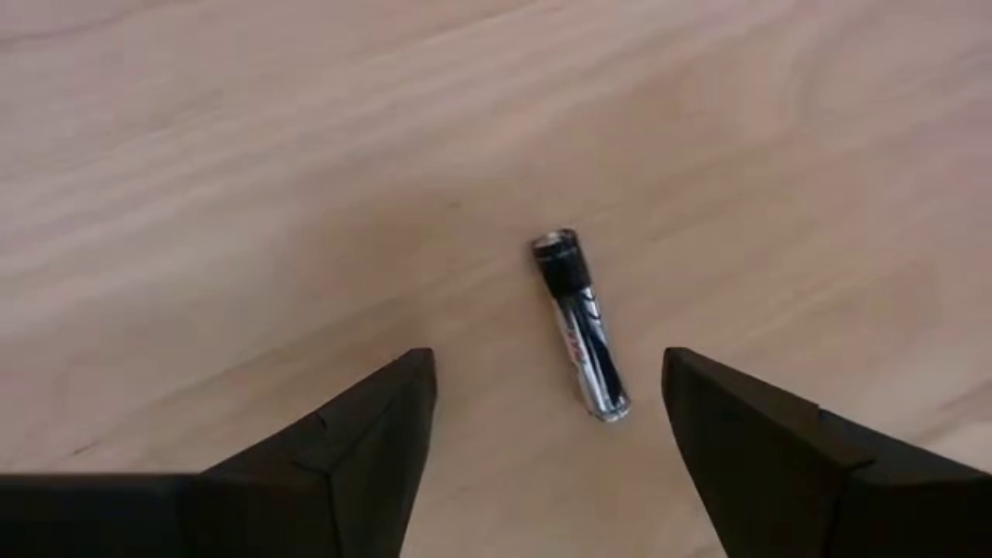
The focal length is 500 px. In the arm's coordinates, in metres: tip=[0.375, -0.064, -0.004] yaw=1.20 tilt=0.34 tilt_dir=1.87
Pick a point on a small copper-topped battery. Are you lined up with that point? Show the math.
Small copper-topped battery: at (555, 248)
Going straight down, the gripper lands at: (546, 371)
Gap right in the picture ~ 0.000 m
Gap up in the picture ~ 0.027 m
Picture right, in the arm's axes = (cos(yaw), sin(yaw)) = (cos(1.20), sin(1.20)) = (0.362, 0.932)
Picture up, in the arm's axes = (-sin(yaw), cos(yaw)) = (-0.932, 0.362)
Move = gap right * picture right + gap up * picture up = 0.000 * (0.362, 0.932) + 0.027 * (-0.932, 0.362) = (-0.025, 0.010) m
Goal = tip + move = (0.375, -0.064) + (-0.025, 0.010) = (0.350, -0.054) m
Length of the move = sqrt((-0.025)**2 + 0.010**2) = 0.027 m
Lined up (within 0.02 m)? 0.027 >= 0.02, so no
